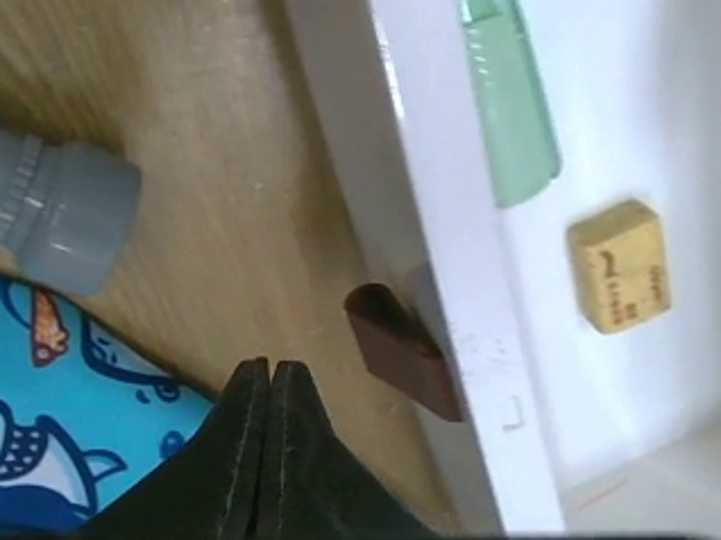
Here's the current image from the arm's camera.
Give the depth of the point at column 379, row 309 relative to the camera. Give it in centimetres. 20.6
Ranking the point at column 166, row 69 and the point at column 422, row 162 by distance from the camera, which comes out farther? point at column 166, row 69
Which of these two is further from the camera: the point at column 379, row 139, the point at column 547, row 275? point at column 547, row 275
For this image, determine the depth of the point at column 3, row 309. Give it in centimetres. 21.0
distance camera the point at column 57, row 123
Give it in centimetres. 20.0
